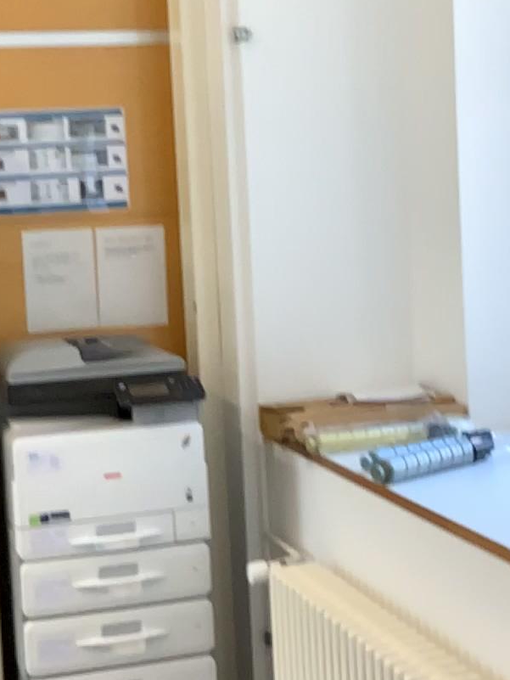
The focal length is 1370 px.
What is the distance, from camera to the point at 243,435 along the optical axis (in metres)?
3.71

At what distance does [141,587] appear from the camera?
347cm

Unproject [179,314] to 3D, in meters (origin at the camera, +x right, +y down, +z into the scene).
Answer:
(-0.22, -0.08, 4.01)

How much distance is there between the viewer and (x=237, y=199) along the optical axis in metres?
3.76

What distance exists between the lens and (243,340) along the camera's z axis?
3.78m

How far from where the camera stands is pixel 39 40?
12.7 feet

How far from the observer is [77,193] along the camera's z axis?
3966mm

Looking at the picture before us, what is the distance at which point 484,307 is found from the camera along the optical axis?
11.9 feet

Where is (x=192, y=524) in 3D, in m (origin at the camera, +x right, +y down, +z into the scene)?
(-0.16, 0.47, 3.49)

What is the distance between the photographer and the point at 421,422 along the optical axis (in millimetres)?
3580

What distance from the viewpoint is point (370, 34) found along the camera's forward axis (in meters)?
3.76
